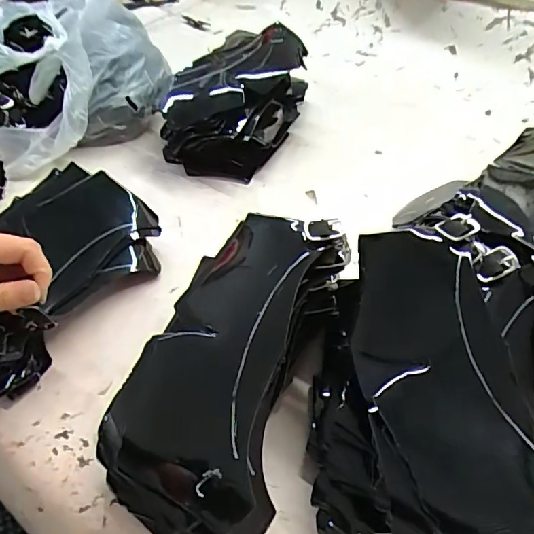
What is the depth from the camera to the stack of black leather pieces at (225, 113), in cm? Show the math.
Opposite edges: (241, 30), (242, 182)
Actual size parallel to the image plane ≈ 17.8 cm
Size in the image = √((242 - 241)² + (182 - 30)²) = 152 px
Focal length ≈ 470 px
Distance from the camera = focal length · actual size / size in the image = 470 · 17.8 / 152 = 55.0 cm
